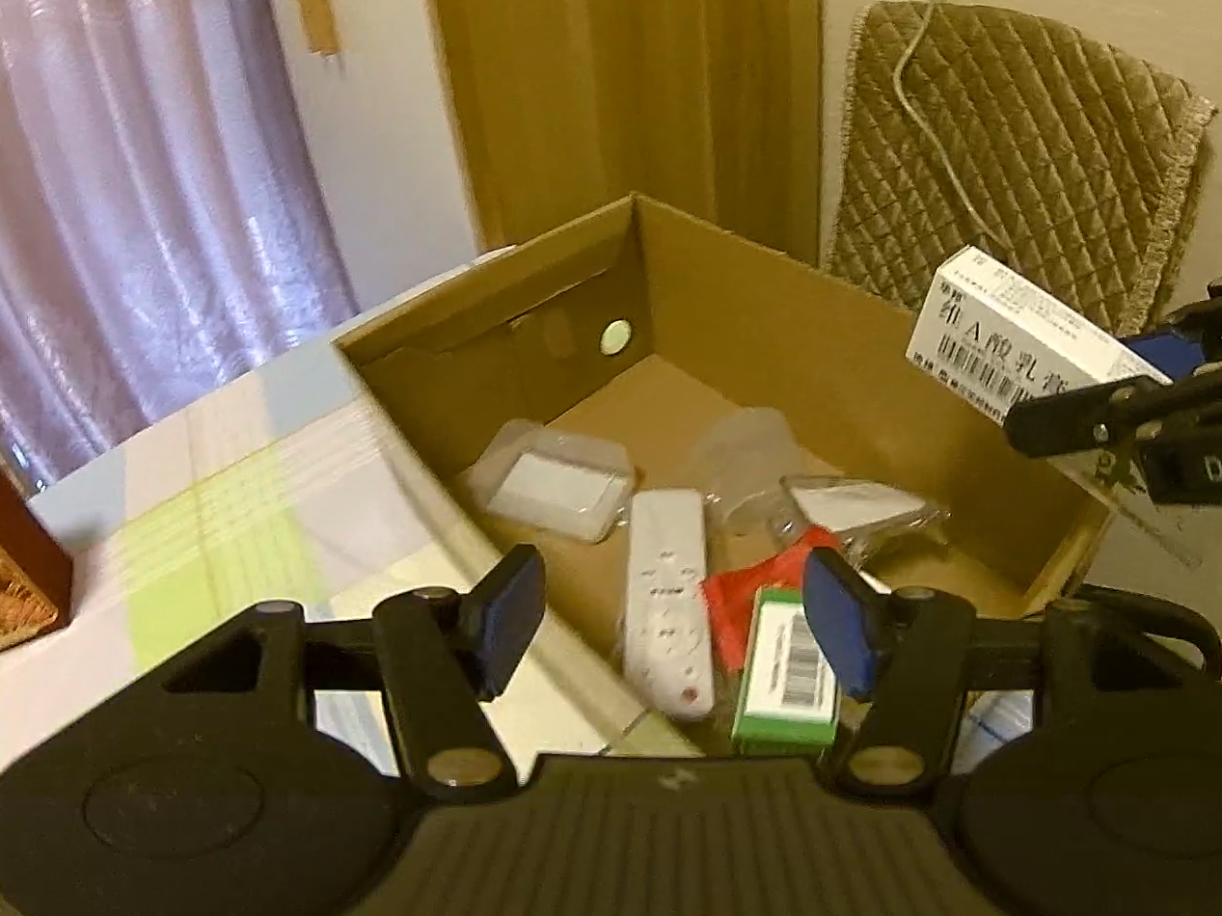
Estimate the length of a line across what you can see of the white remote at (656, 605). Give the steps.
True size ≈ 4.0 cm
Edges: (623, 607), (706, 603)
Size in pixels = √((706 − 623)² + (607 − 603)²) = 83 px
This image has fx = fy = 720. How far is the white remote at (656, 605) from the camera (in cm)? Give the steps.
Depth = focal length × true size / size in pixels = 720 × 4.0 / 83 = 34.7 cm
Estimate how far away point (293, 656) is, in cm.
7.6
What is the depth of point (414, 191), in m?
0.770
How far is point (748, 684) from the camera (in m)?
0.206
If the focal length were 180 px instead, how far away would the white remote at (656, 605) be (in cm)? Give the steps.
Depth = focal length × true size / size in pixels = 180 × 4.0 / 83 = 8.7 cm
